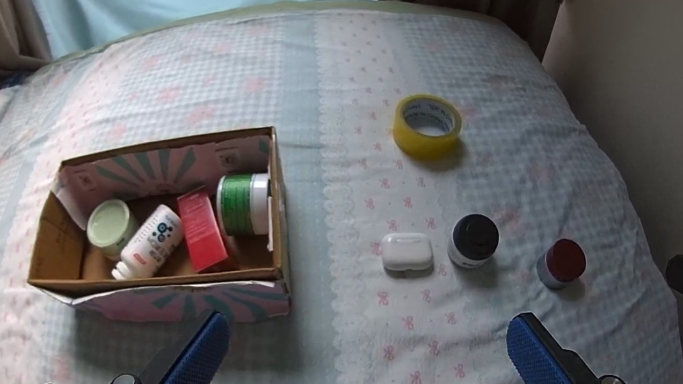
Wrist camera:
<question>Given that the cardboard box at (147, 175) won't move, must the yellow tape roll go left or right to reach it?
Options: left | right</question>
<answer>left</answer>
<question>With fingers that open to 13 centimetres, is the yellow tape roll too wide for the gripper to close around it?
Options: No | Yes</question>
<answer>No</answer>
